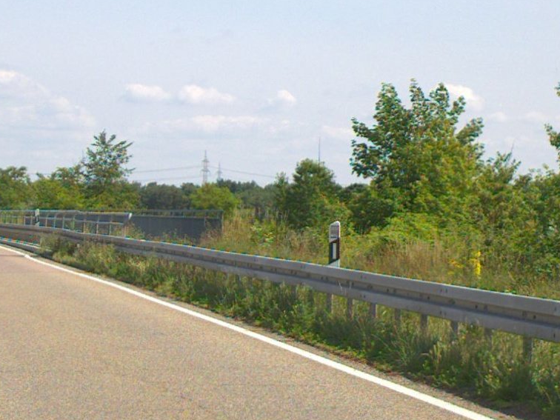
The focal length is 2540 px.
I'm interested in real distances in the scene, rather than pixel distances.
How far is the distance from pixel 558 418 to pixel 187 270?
2693 cm

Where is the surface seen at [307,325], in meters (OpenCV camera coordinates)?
(0.30, 1.29, 28.45)

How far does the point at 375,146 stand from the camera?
193 ft

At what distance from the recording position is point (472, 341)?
21.3 meters

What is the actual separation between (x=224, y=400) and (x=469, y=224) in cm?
2826

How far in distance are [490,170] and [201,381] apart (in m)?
35.3

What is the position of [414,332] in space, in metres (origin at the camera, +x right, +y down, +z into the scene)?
(1.25, 1.14, 23.67)

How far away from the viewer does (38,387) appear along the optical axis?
20413mm

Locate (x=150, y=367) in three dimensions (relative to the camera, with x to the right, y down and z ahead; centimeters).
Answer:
(-116, 140, 2275)

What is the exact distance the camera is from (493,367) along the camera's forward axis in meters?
20.0

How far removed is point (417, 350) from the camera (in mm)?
22683

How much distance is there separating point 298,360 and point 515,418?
638cm

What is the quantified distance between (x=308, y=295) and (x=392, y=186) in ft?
86.7

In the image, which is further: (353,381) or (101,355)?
(101,355)

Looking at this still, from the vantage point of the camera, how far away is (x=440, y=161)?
5746 cm

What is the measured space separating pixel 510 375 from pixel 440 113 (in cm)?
4031

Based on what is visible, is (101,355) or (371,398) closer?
(371,398)

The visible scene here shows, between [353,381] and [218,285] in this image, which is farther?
[218,285]

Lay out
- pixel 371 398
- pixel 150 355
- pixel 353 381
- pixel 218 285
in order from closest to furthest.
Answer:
pixel 371 398
pixel 353 381
pixel 150 355
pixel 218 285

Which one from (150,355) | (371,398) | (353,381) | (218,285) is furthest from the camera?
(218,285)

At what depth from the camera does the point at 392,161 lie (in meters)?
58.9

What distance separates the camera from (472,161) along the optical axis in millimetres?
58314

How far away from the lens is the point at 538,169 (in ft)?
179
